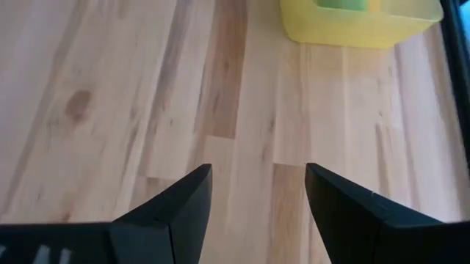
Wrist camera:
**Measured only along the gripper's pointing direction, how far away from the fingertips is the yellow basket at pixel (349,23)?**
Something like 23 cm.

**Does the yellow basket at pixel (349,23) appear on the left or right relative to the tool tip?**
Confirmed: right.

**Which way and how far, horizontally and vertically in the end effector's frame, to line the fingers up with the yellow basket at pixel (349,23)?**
You'd move 13 cm right and 8 cm up.

